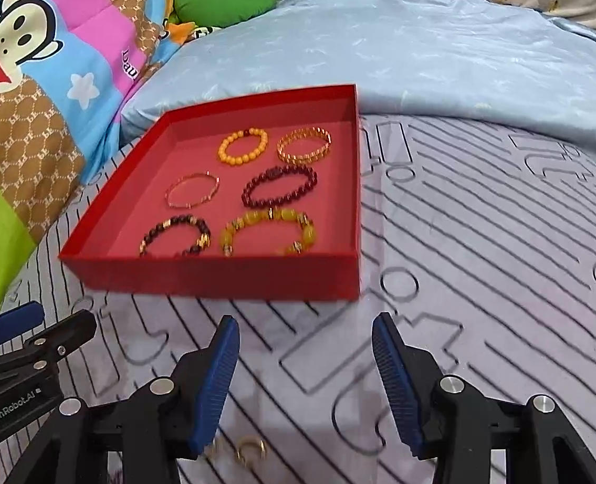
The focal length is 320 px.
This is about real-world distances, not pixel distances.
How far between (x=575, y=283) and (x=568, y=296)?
0.015 meters

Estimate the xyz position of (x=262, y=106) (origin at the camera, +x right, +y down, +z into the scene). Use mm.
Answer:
(-42, -157, 353)

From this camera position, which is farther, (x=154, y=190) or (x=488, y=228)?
(x=154, y=190)

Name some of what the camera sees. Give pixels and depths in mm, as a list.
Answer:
- red tray (220, 277): 199 mm

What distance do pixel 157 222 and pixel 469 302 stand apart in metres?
0.275

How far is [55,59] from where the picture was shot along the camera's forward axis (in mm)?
337

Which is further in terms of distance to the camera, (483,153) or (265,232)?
(483,153)

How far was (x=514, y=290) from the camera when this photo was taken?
183mm

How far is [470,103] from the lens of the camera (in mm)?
312

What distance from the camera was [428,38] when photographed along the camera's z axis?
0.467 m

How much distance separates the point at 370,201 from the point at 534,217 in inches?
5.69

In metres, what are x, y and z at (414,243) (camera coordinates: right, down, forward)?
(0.084, 0.001, 0.225)

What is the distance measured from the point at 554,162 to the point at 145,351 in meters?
0.419

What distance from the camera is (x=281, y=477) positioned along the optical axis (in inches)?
5.53

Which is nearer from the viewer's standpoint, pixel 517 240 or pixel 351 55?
pixel 517 240

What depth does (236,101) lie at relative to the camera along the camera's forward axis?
1.155ft

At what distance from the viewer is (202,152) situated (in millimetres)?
367

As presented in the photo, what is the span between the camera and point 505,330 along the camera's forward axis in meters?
0.166
